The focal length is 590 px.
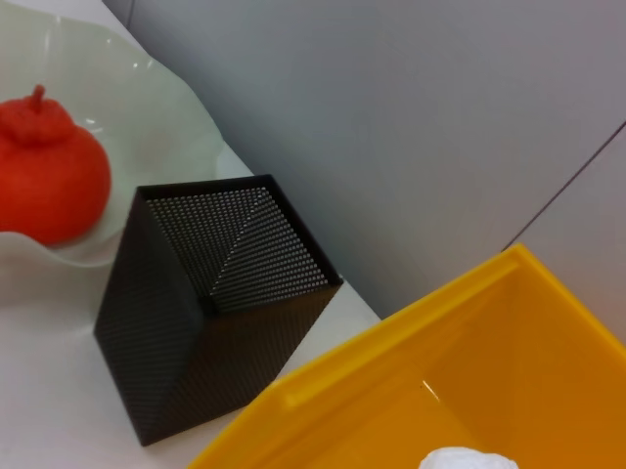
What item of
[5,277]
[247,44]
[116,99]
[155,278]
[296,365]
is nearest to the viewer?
[155,278]

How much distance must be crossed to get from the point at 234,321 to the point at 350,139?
23.0 centimetres

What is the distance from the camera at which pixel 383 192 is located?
0.429 m

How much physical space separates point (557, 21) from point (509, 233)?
0.125 metres

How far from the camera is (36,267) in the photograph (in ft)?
1.083

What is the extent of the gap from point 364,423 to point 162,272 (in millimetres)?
165

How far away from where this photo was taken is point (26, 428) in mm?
277

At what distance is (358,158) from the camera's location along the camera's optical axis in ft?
1.428

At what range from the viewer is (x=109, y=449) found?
0.285 meters

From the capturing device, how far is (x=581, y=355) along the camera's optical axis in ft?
1.069

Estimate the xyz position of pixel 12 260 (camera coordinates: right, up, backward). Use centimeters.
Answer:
(-16.1, -1.3, -31.3)

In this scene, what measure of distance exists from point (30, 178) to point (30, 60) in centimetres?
13.0

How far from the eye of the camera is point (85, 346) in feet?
1.036

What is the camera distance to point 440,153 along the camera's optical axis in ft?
1.277

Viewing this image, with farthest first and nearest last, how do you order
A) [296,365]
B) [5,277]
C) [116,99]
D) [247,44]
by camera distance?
[247,44], [116,99], [296,365], [5,277]

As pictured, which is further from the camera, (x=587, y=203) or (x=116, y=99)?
(x=116, y=99)

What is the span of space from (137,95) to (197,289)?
16.1 cm

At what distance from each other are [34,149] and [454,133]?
24.5 centimetres

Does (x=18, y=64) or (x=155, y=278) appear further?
(x=18, y=64)

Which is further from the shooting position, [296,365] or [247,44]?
[247,44]

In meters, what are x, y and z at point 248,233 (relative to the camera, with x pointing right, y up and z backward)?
(-0.037, 0.002, -0.311)

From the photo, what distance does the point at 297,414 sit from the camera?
0.214m

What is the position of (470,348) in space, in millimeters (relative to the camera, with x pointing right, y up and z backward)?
(94, -70, -369)
